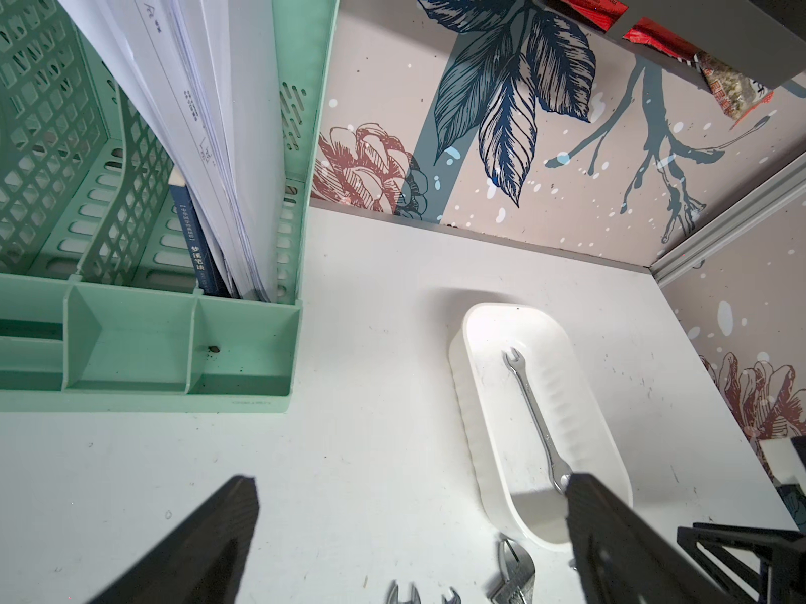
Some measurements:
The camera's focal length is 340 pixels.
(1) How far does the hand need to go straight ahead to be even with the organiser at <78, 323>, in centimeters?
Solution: The organiser at <78, 323>: 16.3 centimeters.
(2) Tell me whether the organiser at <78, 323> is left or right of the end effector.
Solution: From what I can see, left.
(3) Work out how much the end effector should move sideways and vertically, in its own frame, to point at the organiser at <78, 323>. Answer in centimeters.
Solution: Move the gripper 25.9 centimeters to the left and 4.9 centimeters down.
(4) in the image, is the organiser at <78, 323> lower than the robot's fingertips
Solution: No.
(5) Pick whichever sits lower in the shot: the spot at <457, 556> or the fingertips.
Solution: The spot at <457, 556> is lower in the shot.
